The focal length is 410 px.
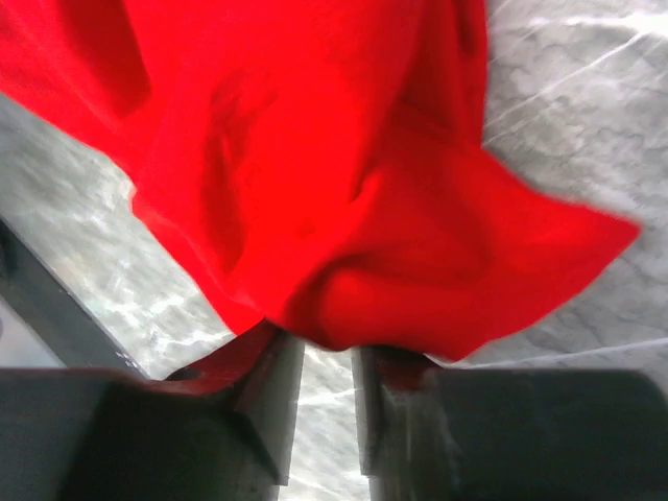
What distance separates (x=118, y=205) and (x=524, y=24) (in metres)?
0.230

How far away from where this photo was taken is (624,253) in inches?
4.49

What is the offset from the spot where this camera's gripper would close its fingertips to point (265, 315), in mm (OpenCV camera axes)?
(-14, -1, -43)

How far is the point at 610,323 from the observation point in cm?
12.4

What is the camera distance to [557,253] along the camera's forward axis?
0.350 feet

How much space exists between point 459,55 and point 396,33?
2.8 cm

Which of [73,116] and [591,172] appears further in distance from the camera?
[73,116]

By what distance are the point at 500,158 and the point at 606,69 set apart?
0.108 ft

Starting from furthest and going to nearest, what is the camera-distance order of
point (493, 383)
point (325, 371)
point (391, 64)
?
point (325, 371), point (391, 64), point (493, 383)

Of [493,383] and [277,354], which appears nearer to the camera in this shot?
[493,383]

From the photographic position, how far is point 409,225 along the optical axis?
0.331ft

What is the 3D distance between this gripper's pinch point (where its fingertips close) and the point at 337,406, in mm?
88

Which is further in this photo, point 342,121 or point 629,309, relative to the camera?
point 629,309

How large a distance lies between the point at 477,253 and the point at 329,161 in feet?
0.151

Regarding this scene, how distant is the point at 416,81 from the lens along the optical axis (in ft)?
0.347

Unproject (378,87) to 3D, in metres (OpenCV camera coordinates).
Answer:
(0.008, -0.035, 0.089)

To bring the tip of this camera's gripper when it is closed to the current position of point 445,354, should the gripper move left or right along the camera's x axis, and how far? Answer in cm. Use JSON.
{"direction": "right", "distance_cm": 3.2}

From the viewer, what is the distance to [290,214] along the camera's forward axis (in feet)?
0.338

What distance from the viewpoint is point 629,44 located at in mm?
96

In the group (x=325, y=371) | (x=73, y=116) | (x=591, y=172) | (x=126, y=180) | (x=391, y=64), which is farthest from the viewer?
(x=126, y=180)

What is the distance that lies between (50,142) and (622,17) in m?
0.299

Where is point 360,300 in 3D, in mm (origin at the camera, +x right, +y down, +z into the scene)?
(5, 13, 100)

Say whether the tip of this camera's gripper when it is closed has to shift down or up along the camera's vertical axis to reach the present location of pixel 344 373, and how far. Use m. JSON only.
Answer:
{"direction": "down", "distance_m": 0.041}

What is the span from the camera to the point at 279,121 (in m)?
0.094

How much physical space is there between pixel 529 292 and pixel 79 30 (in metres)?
0.149

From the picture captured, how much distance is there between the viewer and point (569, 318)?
13.0cm

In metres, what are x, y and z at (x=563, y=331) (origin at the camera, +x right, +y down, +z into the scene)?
(0.072, 0.027, 0.132)
